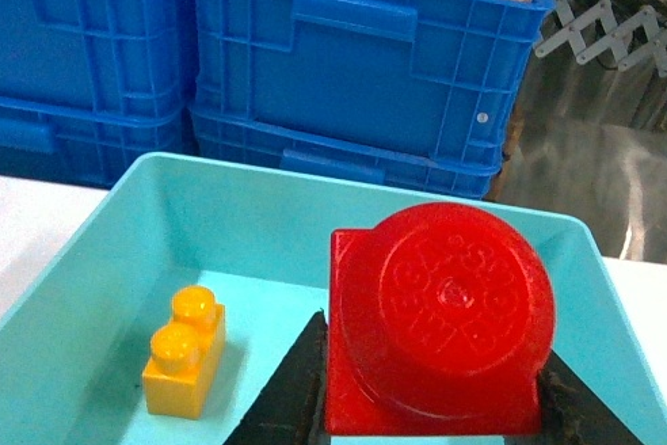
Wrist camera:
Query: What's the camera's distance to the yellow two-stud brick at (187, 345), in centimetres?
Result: 29.8 centimetres.
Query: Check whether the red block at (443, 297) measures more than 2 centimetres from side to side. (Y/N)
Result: Y.
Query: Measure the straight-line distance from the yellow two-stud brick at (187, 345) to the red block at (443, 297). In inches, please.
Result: 10.2 inches.
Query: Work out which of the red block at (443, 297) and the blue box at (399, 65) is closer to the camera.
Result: The red block.
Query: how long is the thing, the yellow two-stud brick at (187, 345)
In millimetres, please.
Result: 75 millimetres.
